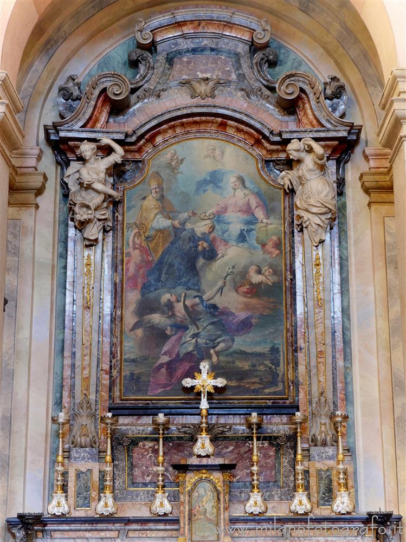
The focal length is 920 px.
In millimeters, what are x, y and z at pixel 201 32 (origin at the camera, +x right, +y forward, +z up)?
(-20, 11102, 2871)

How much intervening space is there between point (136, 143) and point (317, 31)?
8.51ft

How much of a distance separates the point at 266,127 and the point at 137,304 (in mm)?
2516

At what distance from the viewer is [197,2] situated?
1118 cm

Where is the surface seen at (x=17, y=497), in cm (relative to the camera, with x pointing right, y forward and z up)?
(-194, 966, -237)

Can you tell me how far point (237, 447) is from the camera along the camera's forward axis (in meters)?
9.91

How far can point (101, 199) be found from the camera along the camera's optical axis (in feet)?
34.0

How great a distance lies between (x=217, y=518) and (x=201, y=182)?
12.6 feet

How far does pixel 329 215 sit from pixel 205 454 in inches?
119

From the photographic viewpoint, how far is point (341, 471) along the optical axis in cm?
944

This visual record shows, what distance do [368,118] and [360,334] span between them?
2562 mm

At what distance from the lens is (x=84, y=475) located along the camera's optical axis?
9625mm

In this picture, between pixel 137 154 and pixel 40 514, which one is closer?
pixel 40 514

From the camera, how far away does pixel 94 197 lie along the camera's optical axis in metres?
10.4

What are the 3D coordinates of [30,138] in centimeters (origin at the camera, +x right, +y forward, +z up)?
(-199, 1068, 153)

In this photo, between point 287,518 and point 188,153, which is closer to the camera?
point 287,518

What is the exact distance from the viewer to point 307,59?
11.1 metres

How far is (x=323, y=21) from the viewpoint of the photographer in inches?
433

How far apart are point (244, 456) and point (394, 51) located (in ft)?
14.7

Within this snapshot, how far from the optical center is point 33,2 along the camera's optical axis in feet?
32.2
